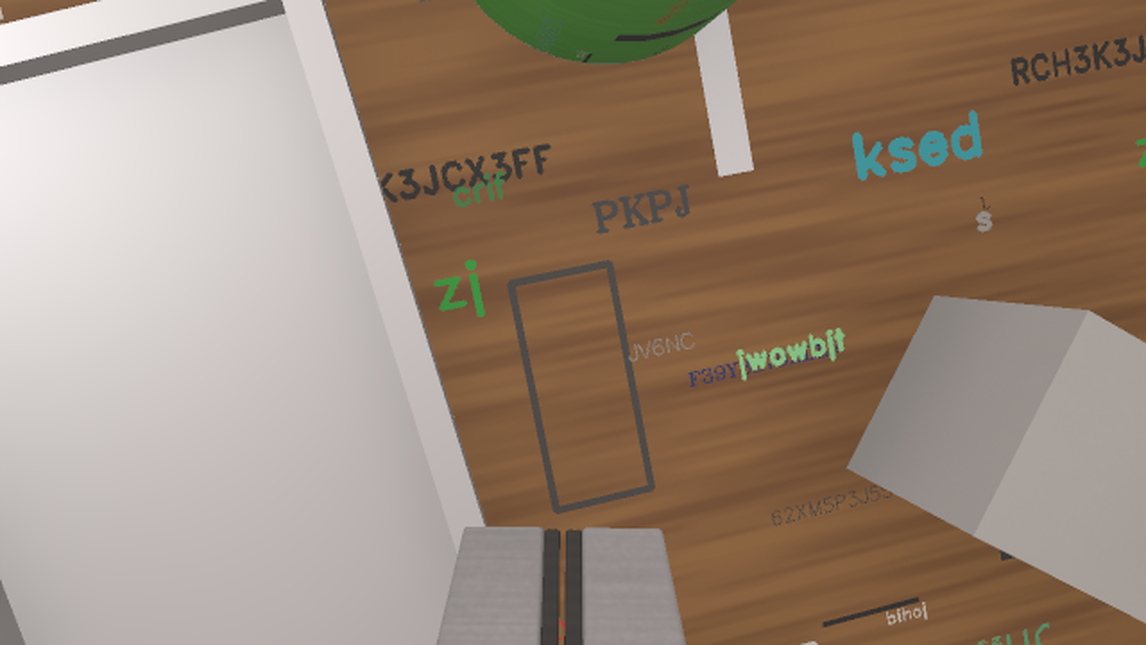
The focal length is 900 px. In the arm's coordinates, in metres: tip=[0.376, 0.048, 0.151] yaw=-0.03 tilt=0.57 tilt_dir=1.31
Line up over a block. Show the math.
Block: at (1023, 438)
Spot straight below the gripper: (498, 406)
Offset right in the picture ≈ 0.096 m
Offset up in the picture ≈ 0.003 m
Picture right, in the arm's axes = (cos(yaw), sin(yaw)) = (cos(-0.03), sin(-0.03)) = (1.000, -0.030)
Picture up, in the arm's axes = (-sin(yaw), cos(yaw)) = (0.030, 1.000)
Move = offset right × picture right + offset up × picture up = 0.096 × (1.000, -0.030) + 0.003 × (0.030, 1.000) = (0.096, 0.000) m
Target = tip + move = (0.376, 0.048) + (0.096, 0.000) = (0.472, 0.048) m
Distance to move = √(0.096² + 0.000²) = 0.096 m
Lined up before moving (within 0.02 m)? 0.096 ≥ 0.02, so no
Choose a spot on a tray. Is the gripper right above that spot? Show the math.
Tray: at (210, 343)
Spot straight below the gripper: (498, 406)
Offset right in the picture ≈ -0.063 m
Offset up in the picture ≈ 0.015 m
Picture right, in the arm's axes = (cos(yaw), sin(yaw)) = (cos(-0.03), sin(-0.03)) = (1.000, -0.030)
Picture up, in the arm's axes = (-sin(yaw), cos(yaw)) = (0.030, 1.000)
Move = offset right × picture right + offset up × picture up = -0.063 × (1.000, -0.030) + 0.015 × (0.030, 1.000) = (-0.063, 0.017) m
Target = tip + move = (0.376, 0.048) + (-0.063, 0.017) = (0.313, 0.065) m
Distance to move = √((-0.063)² + 0.017²) = 0.065 m
Lined up (within 0.02 m)? 0.065 ≥ 0.02, so no
